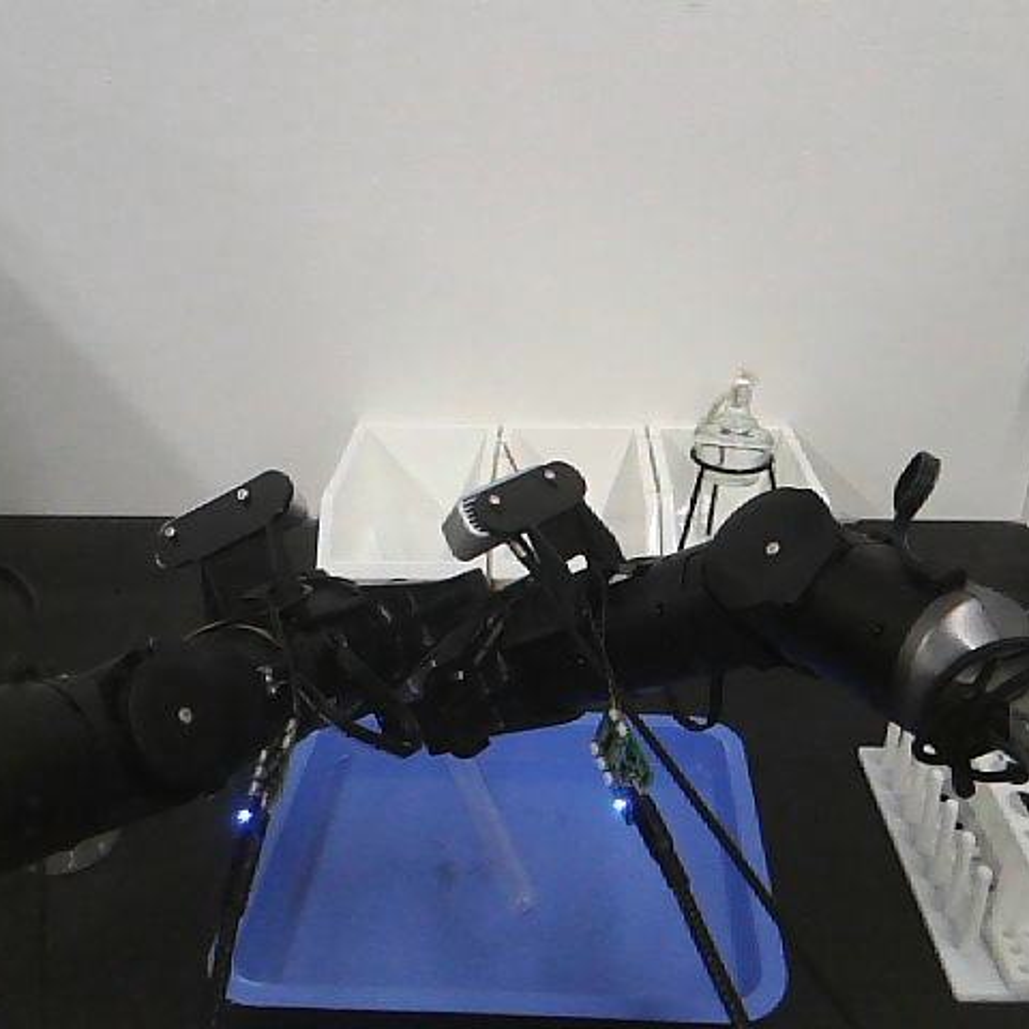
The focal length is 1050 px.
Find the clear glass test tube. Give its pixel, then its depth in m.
(86, 691), 0.347 m
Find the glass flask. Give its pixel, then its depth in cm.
(736, 440), 101.4 cm
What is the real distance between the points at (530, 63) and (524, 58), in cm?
0.7
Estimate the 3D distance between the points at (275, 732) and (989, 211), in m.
0.917
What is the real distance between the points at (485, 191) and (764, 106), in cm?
28.0
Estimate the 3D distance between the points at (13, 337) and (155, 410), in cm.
15.9
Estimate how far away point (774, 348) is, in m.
1.100
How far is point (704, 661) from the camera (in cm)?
44.6
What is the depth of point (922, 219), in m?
1.055
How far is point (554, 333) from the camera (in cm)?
110.0
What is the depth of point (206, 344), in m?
1.109
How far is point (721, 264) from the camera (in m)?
1.069
